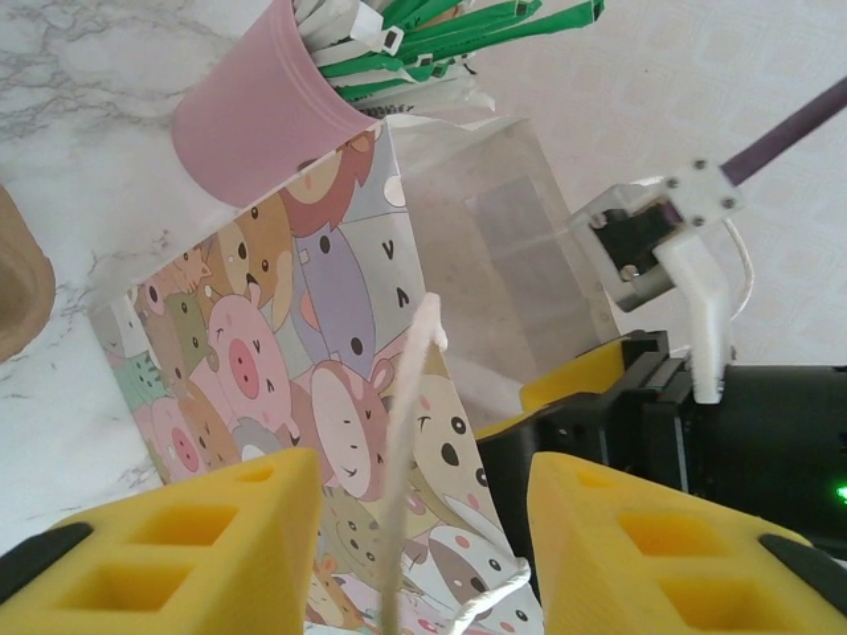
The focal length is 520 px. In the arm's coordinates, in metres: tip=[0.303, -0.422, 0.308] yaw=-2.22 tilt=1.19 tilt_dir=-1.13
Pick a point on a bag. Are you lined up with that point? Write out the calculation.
Bag: pixel (260, 347)
Where the gripper would land if lowered vertically: (9, 525)
Offset right in the image ≈ 0.029 m
Offset up in the image ≈ 0.066 m
Image right, in the arm's axes = (cos(yaw), sin(yaw)) = (cos(-2.22), sin(-2.22)) = (-0.605, -0.797)
Image up, in the arm's axes = (-sin(yaw), cos(yaw)) = (0.797, -0.605)
Move = offset right × image right + offset up × image up = 0.029 × (-0.605, -0.797) + 0.066 × (0.797, -0.605) = (0.035, -0.063) m
New position = tip + move = (0.303, -0.422) + (0.035, -0.063) = (0.338, -0.485) m
Length of the move = √(0.035² + (-0.063)²) = 0.072 m
Lined up (within 0.02 m)? 0.072 ≥ 0.02, so no
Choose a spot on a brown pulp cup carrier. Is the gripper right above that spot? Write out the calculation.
Brown pulp cup carrier: pixel (28, 281)
Where the gripper would land if lowered vertically: (9, 525)
Offset right in the image ≈ -0.041 m (measured in the arm's xy plane; from this camera angle, the point appears right of the landing spot)
Offset up in the image ≈ 0.103 m
Image right, in the arm's axes = (cos(yaw), sin(yaw)) = (cos(-2.22), sin(-2.22)) = (-0.605, -0.797)
Image up, in the arm's axes = (-sin(yaw), cos(yaw)) = (0.797, -0.605)
Move = offset right × image right + offset up × image up = -0.041 × (-0.605, -0.797) + 0.103 × (0.797, -0.605) = (0.107, -0.030) m
New position = tip + move = (0.303, -0.422) + (0.107, -0.030) = (0.410, -0.452) m
Length of the move = √(0.107² + (-0.030)²) = 0.111 m
Lined up (within 0.02 m)? 0.111 ≥ 0.02, so no
